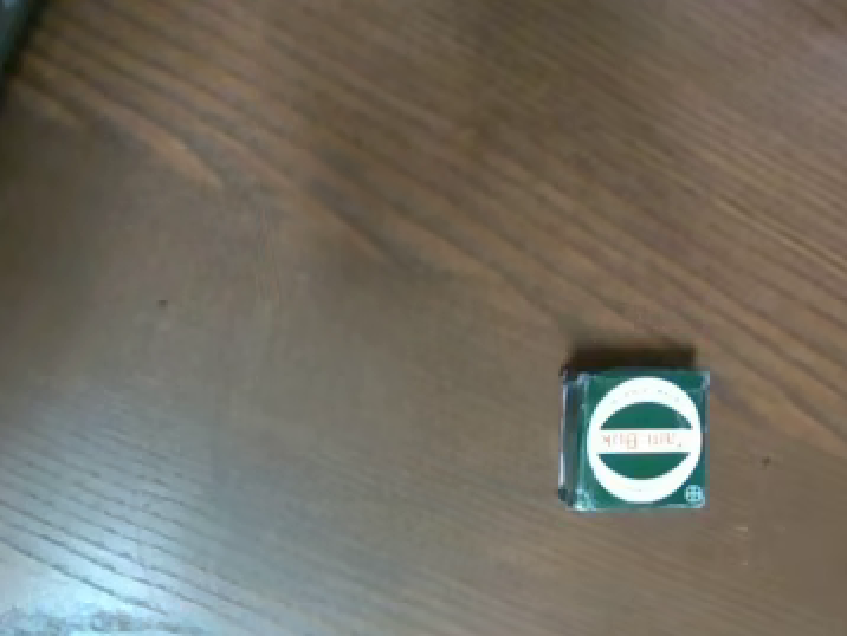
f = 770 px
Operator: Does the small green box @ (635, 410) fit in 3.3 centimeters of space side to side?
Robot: No
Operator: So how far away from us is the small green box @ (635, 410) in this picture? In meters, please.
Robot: About 0.342 meters
